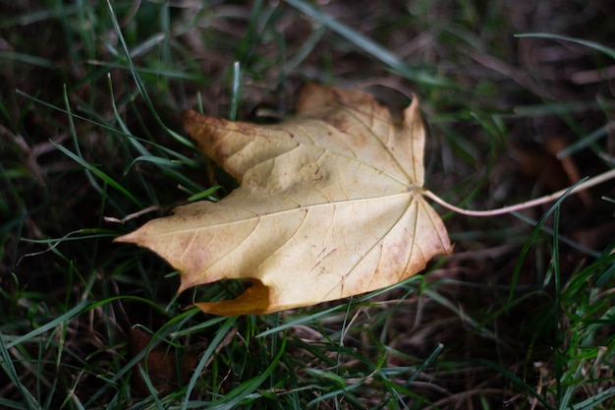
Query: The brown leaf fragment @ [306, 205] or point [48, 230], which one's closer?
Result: brown leaf fragment @ [306, 205]
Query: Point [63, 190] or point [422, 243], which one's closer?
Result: point [422, 243]
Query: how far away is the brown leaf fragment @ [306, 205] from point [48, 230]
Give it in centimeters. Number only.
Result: 10.4
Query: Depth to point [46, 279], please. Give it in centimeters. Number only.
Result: 28.7
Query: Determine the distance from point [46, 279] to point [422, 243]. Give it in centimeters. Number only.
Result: 13.2
